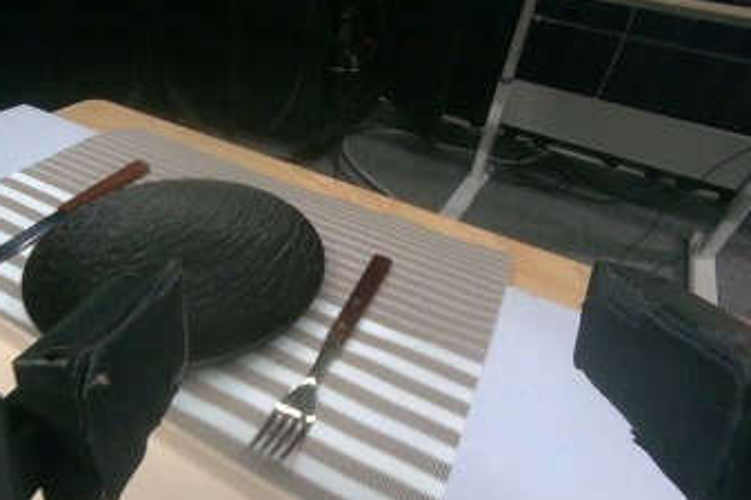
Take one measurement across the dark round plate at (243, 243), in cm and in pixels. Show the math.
Actual size ≈ 20.6 cm
Edge pixels: (45, 236), (314, 295)
Size in the image = sqrt((314 - 45)^2 + (295 - 236)^2) = 275 px
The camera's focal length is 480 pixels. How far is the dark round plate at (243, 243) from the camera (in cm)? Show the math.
Distance from the camera = focal length * actual size / size in the image = 480 * 20.6 / 275 = 36.0 cm
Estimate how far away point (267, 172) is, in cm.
53.4
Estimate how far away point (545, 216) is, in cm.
166.6
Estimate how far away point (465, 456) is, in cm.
27.6
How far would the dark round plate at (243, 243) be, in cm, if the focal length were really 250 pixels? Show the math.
Distance from the camera = focal length * actual size / size in the image = 250 * 20.6 / 275 = 18.7 cm
